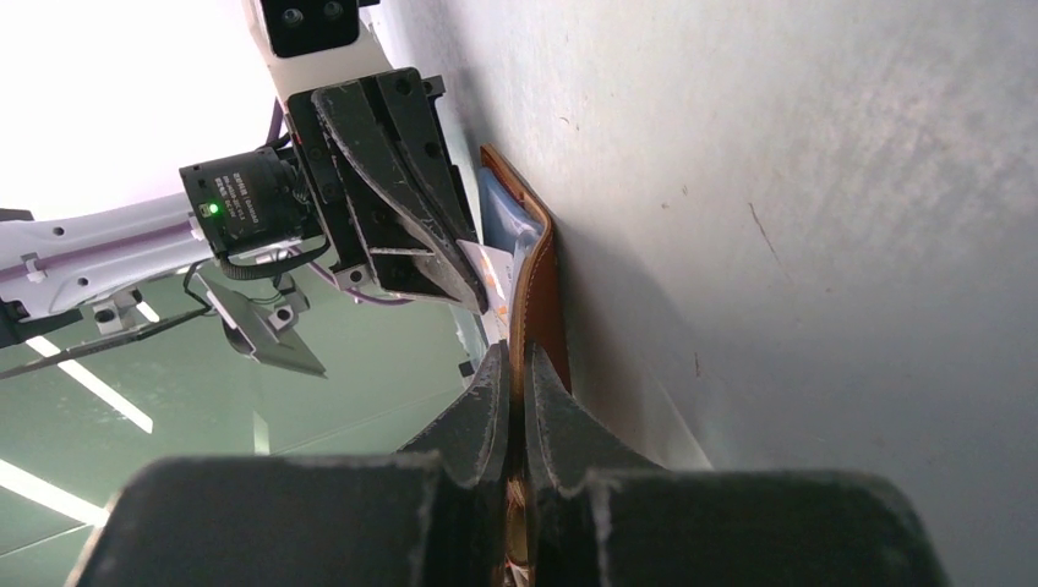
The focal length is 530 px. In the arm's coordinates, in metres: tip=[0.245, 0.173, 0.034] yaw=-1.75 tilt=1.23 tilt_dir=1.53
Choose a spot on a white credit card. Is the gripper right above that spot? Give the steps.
White credit card: pixel (491, 262)
Going straight down, the gripper lands at: (608, 323)
Error right in the picture: about -0.054 m
Error up in the picture: about -0.032 m, ignoring height (the point only appears above the landing spot because of the viewpoint)
Picture right, in the arm's axes = (cos(yaw), sin(yaw)) = (cos(-1.75), sin(-1.75)) = (-0.178, -0.984)
Picture up, in the arm's axes = (-sin(yaw), cos(yaw)) = (0.984, -0.178)
Move = error right * picture right + error up * picture up = -0.054 * (-0.178, -0.984) + (-0.032) * (0.984, -0.178) = (-0.022, 0.059) m
Goal = tip + move = (0.245, 0.173) + (-0.022, 0.059) = (0.223, 0.232) m
Length of the move = sqrt((-0.022)^2 + 0.059^2) = 0.063 m
Lined up (within 0.02 m)? 0.063 >= 0.02, so no
